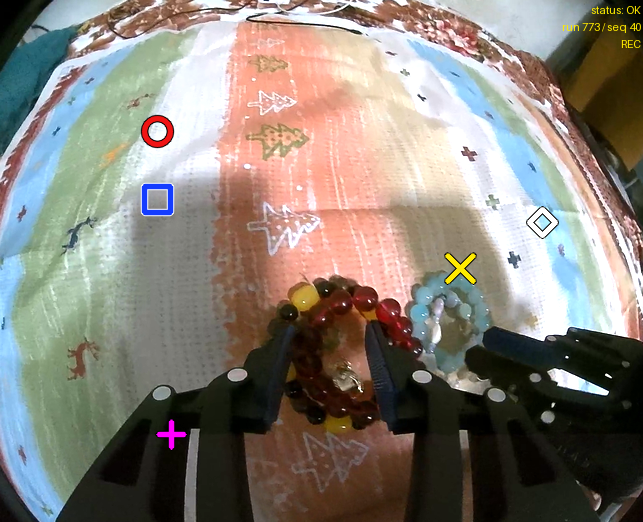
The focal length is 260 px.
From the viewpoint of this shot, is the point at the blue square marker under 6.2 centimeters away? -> no
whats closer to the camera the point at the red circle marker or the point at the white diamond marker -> point at the red circle marker
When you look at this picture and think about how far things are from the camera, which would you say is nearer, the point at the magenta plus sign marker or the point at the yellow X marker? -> point at the magenta plus sign marker
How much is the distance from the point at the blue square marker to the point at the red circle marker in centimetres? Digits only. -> 8.0
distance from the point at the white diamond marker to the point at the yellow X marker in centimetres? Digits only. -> 16.9
